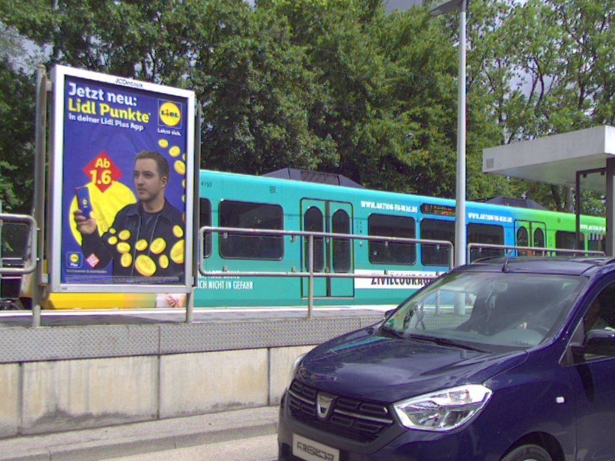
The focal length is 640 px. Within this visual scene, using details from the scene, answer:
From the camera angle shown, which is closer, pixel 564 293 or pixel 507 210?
pixel 564 293

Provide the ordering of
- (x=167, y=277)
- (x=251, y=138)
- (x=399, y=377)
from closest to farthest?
(x=399, y=377) < (x=167, y=277) < (x=251, y=138)

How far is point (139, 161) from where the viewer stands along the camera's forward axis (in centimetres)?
579

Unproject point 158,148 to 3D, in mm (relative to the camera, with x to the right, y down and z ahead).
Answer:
(-1402, -734, 5992)

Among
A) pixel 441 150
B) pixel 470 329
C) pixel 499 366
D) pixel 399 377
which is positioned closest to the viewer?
pixel 499 366

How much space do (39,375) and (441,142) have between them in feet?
64.7

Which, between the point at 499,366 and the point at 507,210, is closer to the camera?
the point at 499,366

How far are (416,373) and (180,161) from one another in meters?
3.17

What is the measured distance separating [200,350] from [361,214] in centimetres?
904

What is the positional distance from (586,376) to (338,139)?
18681 millimetres

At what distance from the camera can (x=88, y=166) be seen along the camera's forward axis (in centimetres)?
556

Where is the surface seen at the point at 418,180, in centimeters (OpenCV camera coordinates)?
(400, -173, 2343)

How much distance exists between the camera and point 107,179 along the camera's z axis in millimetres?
5640

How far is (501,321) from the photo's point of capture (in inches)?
223

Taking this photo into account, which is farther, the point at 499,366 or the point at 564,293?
the point at 564,293

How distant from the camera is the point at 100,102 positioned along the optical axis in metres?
5.65

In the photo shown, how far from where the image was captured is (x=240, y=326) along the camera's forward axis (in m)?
6.22

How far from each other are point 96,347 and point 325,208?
8.97 metres

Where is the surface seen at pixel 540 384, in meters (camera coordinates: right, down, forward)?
(1.35, 0.86, 3.73)

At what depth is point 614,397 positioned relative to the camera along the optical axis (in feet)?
13.1

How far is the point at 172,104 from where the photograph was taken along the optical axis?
238 inches

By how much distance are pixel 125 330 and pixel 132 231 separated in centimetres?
86

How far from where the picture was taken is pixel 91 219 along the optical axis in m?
5.54
